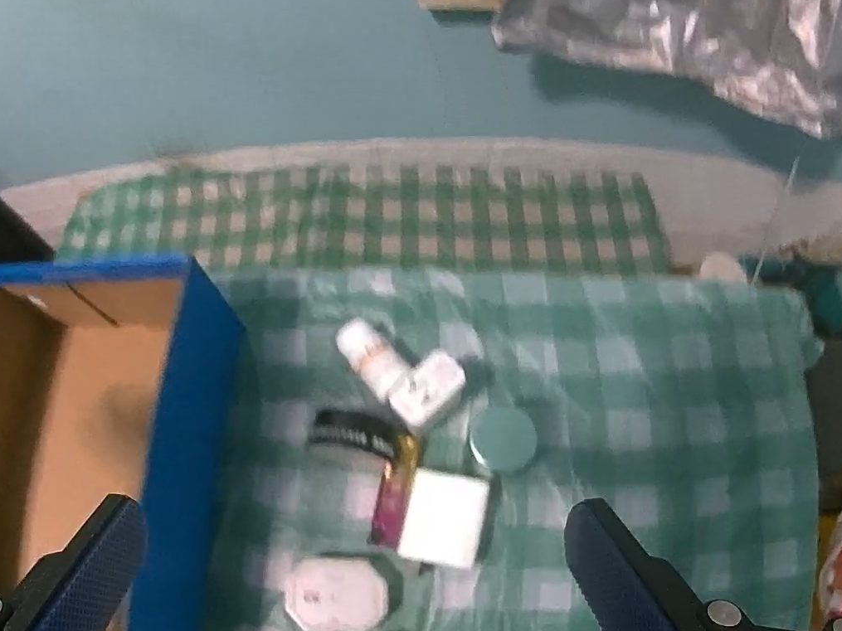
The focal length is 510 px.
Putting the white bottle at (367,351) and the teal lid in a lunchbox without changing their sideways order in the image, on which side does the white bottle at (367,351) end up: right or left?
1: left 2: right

1

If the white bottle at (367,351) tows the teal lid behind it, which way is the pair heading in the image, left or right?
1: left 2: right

1

